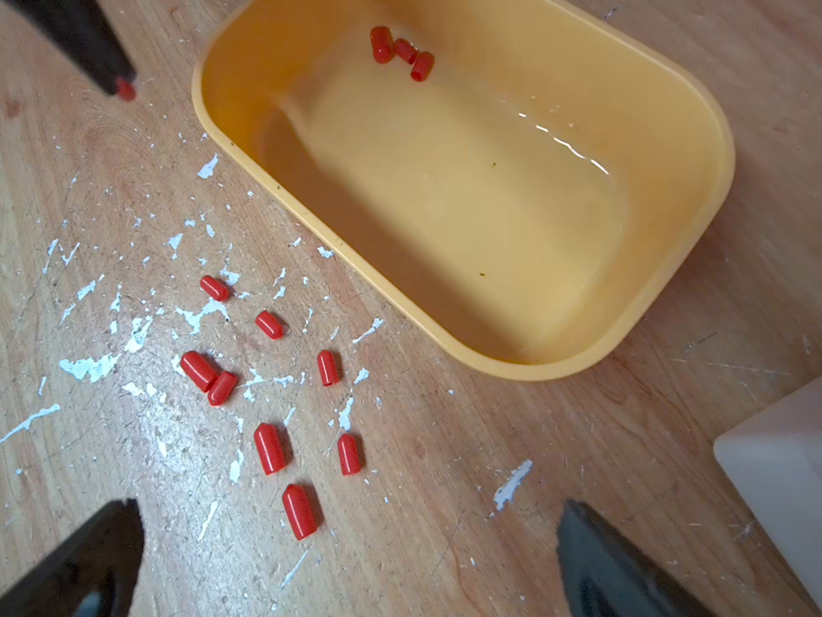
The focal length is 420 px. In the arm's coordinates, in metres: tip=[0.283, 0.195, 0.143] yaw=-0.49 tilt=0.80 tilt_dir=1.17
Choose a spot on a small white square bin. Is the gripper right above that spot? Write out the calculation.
Small white square bin: pixel (782, 461)
Where the gripper would land: (381, 482)
Gap right in the picture ≈ 0.154 m
Gap up in the picture ≈ 0.013 m
Picture right, in the arm's axes = (cos(yaw), sin(yaw)) = (cos(-0.49), sin(-0.49)) = (0.882, -0.471)
Picture up, in the arm's axes = (-sin(yaw), cos(yaw)) = (0.471, 0.882)
Move = gap right × picture right + gap up × picture up = 0.154 × (0.882, -0.471) + 0.013 × (0.471, 0.882) = (0.142, -0.061) m
New position = tip + move = (0.283, 0.195) + (0.142, -0.061) = (0.425, 0.134) m
Distance to move = √(0.142² + (-0.061)²) = 0.155 m
Lined up (within 0.02 m)? 0.155 ≥ 0.02, so no
